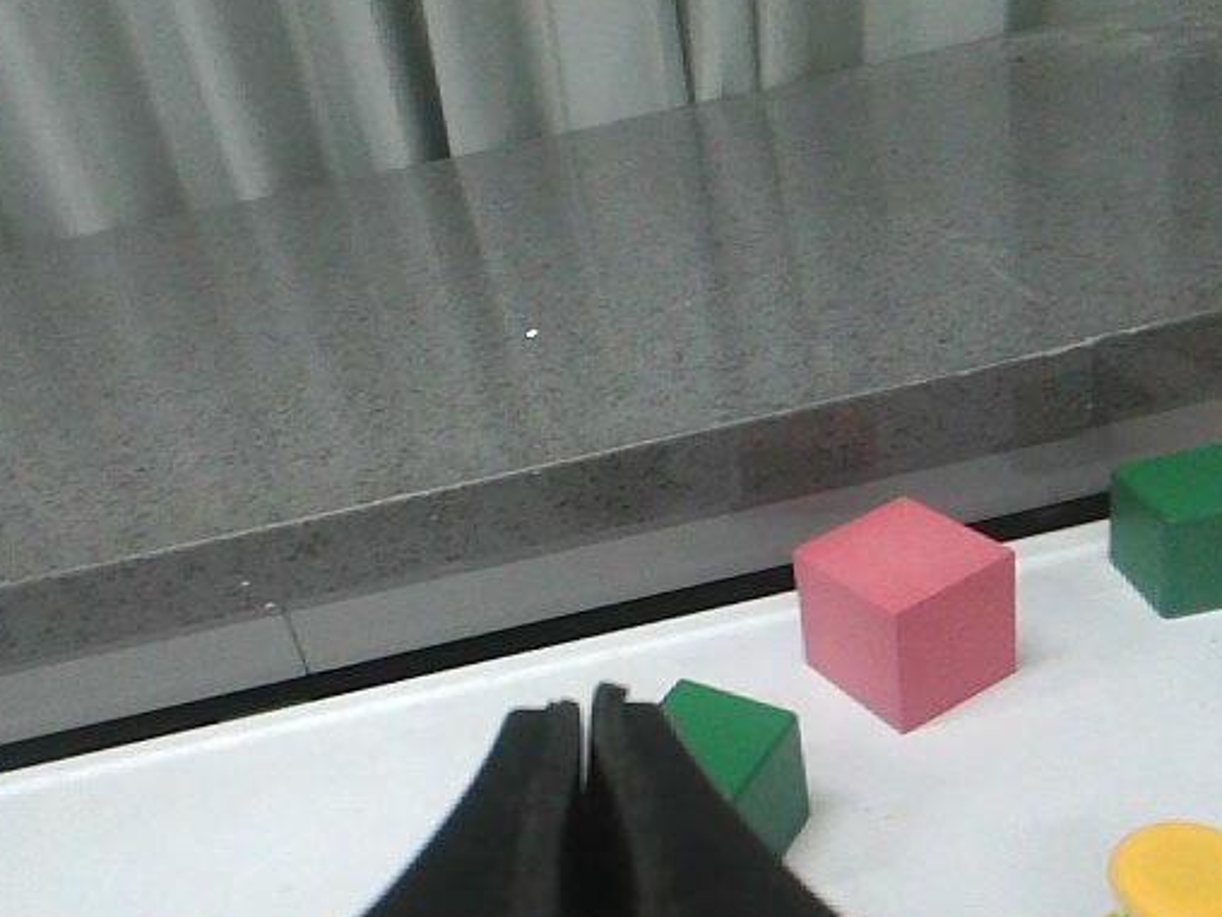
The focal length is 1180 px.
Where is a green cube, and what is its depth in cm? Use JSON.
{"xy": [1196, 521], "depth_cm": 46.0}
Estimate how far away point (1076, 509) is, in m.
0.540
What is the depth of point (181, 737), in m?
0.536
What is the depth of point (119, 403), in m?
0.643
